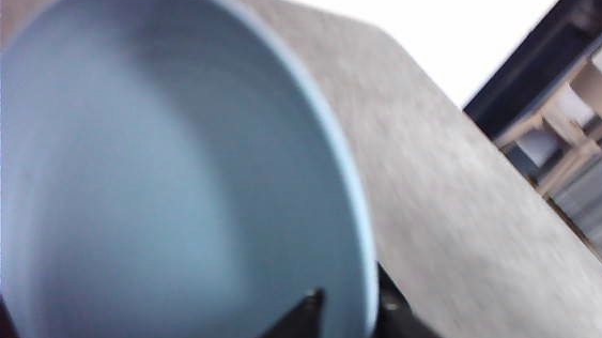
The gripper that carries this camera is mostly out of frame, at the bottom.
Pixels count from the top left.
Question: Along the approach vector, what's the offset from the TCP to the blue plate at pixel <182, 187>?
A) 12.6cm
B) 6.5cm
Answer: B) 6.5cm

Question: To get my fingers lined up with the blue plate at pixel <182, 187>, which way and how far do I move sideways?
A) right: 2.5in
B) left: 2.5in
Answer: B) left: 2.5in

